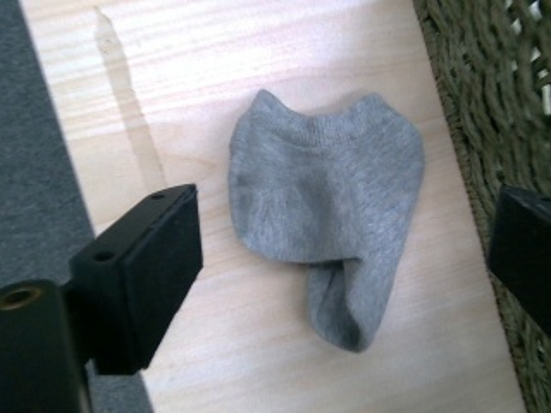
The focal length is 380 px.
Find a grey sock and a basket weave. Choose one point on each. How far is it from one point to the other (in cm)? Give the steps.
Grey sock: pixel (326, 174), depth ≈ 16.3 cm
Basket weave: pixel (513, 47), depth ≈ 12.2 cm
Offset in the image plane ≈ 7.3 cm
Depth offset = 16.3 − 12.2 = 4.1 cm
Straight-line distance = √(offset in the image plane² + depth offset²) = √(7.3² + 4.1²) = 8.4 cm
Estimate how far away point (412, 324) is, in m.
0.181
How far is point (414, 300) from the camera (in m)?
0.180
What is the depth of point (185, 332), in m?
0.170
